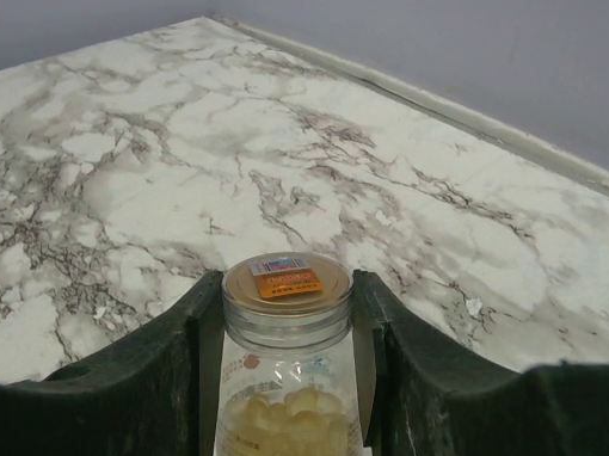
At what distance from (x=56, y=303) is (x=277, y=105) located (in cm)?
26.2

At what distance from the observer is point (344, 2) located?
49.3cm

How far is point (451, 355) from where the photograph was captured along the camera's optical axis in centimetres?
8.0

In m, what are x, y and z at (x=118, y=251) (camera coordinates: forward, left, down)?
(0.301, 0.118, 0.015)

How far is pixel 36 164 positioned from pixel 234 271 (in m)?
0.325

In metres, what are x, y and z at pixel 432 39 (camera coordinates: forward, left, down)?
(0.424, -0.117, -0.172)

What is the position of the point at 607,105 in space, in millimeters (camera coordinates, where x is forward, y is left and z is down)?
(325, -214, -87)

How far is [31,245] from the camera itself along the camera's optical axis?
1.022ft

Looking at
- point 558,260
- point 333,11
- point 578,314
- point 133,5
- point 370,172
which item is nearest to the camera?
point 578,314

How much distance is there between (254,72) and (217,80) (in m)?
0.042

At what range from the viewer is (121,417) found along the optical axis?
6.3 cm

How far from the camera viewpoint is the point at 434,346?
0.280 feet

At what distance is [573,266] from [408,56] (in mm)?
274

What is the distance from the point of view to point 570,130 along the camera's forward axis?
0.355m

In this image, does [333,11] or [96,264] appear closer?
[96,264]

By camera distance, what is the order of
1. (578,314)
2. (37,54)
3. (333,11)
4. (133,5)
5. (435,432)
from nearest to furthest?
(435,432) → (578,314) → (333,11) → (37,54) → (133,5)

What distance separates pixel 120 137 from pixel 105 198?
9.2cm

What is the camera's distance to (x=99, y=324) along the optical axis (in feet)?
0.844

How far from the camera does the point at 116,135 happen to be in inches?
16.53

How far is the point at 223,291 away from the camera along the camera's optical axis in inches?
5.31

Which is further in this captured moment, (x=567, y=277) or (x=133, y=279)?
(x=133, y=279)

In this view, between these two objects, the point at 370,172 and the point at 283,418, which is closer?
the point at 283,418

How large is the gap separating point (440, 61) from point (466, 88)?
36 millimetres
